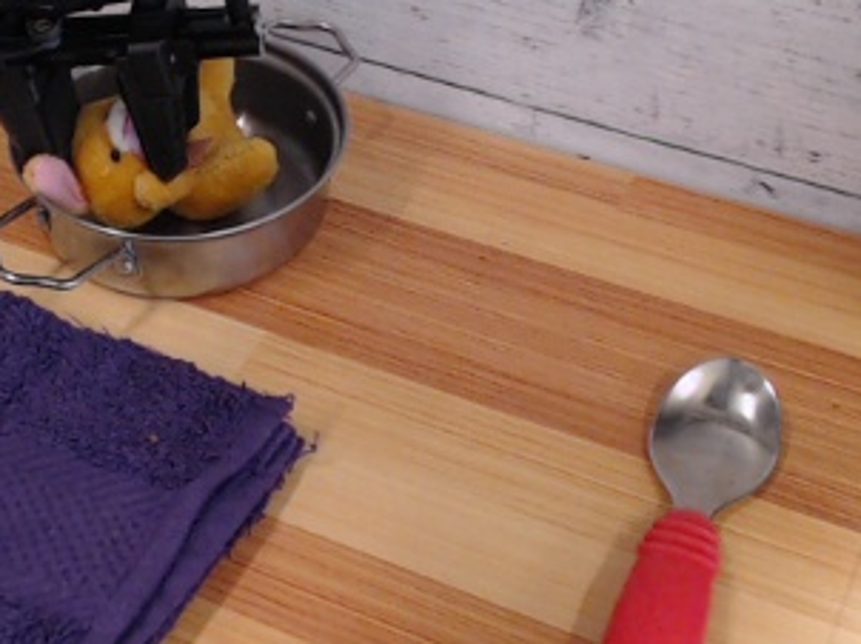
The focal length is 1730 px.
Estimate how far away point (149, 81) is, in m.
0.469
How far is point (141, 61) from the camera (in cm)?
46.4
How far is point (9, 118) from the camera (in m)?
0.488
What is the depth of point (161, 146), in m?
0.488
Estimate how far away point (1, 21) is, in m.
0.475
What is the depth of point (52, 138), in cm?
50.1
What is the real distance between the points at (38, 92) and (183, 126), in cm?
4.3
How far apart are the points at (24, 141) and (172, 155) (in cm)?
4.3
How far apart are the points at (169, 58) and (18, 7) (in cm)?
4.2
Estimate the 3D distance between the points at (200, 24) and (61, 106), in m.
0.061
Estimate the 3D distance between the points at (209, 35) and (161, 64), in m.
0.015
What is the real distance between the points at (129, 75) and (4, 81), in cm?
3.6
